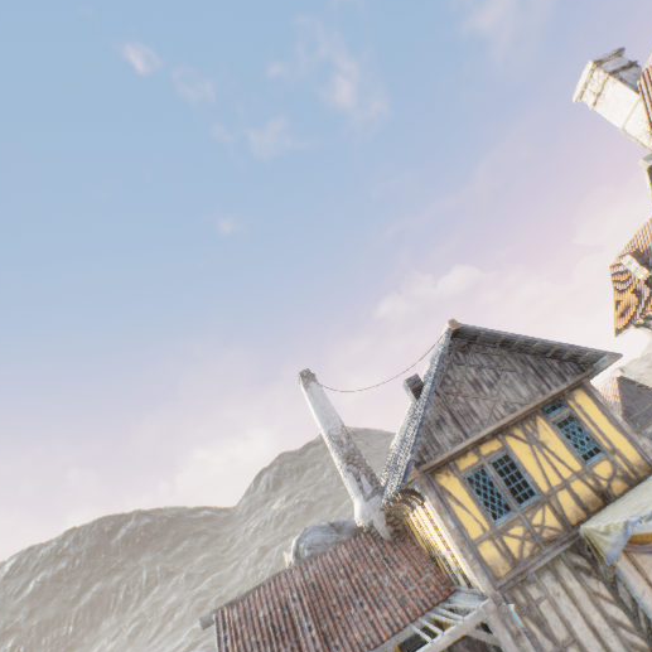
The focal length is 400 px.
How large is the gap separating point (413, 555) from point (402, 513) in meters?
1.28

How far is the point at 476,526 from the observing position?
9.33 m

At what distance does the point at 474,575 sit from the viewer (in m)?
8.82

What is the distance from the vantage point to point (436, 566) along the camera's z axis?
1168 cm

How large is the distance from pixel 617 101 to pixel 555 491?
13.7 m

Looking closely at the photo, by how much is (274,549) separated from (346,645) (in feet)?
237

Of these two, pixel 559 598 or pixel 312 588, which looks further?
pixel 312 588

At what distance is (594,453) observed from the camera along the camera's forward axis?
10153mm

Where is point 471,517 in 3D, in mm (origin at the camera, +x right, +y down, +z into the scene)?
(3553, 4683, 9434)

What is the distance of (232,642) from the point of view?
458 inches

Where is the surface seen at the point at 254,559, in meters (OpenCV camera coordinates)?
(-13.03, 43.27, 73.22)

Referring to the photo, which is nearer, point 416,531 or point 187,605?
point 416,531

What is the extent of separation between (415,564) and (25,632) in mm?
98839

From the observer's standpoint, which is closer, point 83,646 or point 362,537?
point 362,537

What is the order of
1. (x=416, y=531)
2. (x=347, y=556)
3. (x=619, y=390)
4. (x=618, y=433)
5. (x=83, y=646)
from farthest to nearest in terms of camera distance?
(x=83, y=646) → (x=619, y=390) → (x=347, y=556) → (x=416, y=531) → (x=618, y=433)

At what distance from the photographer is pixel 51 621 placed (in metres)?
76.5

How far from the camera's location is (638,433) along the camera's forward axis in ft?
68.4

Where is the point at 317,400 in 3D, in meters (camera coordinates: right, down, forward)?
(-0.30, 3.06, 16.25)

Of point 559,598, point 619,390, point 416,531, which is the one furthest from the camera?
point 619,390

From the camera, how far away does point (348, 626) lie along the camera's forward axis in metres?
11.1

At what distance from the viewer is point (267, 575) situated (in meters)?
64.7

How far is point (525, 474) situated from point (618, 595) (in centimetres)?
306

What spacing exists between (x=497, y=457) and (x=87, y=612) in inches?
3866
